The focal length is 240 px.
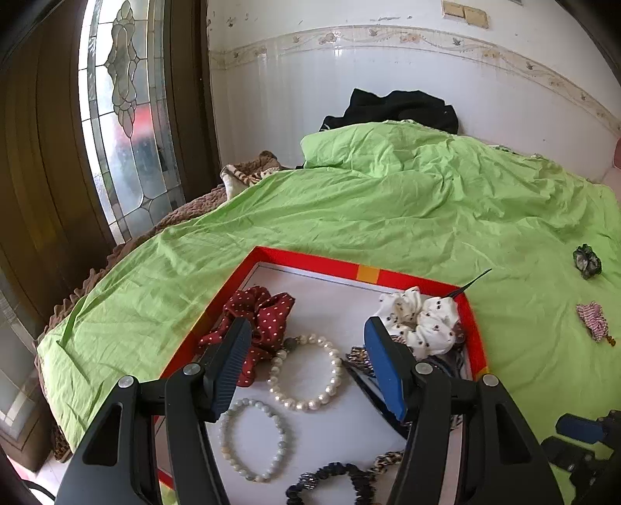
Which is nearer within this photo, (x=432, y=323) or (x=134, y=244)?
(x=432, y=323)

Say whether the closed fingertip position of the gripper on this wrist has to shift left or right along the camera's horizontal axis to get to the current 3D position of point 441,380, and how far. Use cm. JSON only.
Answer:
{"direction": "right", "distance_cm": 4.5}

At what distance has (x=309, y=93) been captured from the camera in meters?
0.753

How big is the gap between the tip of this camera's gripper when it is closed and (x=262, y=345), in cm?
7.2

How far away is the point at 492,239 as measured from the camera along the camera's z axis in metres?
0.370

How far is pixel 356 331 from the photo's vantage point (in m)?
0.222

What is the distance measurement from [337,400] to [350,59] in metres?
0.950

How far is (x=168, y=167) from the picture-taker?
0.761 metres

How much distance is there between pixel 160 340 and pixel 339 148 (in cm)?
55.9

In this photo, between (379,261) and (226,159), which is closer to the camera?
(379,261)

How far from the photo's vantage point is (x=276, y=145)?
0.937 m

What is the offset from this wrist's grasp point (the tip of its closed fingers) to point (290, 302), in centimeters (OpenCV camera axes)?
(-1.5, 0.1, 7.2)

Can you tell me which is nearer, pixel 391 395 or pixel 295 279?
pixel 391 395

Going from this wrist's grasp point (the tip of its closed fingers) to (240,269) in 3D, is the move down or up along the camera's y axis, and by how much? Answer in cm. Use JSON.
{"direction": "up", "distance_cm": 2.4}

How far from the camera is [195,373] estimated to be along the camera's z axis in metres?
0.070

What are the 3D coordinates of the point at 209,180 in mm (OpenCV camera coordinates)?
(-449, -360, 968)

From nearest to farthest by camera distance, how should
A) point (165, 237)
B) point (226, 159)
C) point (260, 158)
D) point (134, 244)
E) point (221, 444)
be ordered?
point (221, 444) < point (165, 237) < point (134, 244) < point (260, 158) < point (226, 159)

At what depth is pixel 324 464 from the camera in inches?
4.78

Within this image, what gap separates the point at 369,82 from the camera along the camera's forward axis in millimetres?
647

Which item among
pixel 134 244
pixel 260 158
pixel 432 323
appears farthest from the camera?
pixel 260 158

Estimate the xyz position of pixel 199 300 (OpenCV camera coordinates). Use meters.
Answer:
(-0.126, 0.047, 0.253)

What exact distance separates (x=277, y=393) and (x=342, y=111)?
89.2cm

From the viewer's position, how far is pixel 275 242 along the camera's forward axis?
36.6cm

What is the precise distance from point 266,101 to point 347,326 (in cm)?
96.9

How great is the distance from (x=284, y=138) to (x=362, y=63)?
0.451 metres

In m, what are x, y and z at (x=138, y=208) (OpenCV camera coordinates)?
(-0.613, -0.186, 0.688)

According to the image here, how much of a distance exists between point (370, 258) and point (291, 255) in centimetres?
11.6
